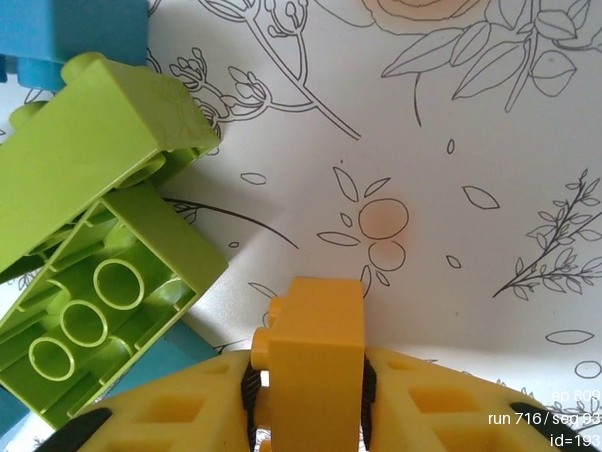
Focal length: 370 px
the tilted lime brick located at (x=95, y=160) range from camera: 69 mm.
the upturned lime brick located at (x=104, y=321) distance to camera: 89 mm.
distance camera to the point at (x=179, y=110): 82 mm.
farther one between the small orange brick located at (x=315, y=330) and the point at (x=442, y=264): The point at (x=442, y=264).
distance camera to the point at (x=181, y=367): 102 mm.
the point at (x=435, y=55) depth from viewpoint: 84 mm.
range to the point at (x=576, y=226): 89 mm.
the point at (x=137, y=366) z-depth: 98 mm.
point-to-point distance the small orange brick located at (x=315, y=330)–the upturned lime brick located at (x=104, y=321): 53 mm.
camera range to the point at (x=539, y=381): 101 mm.
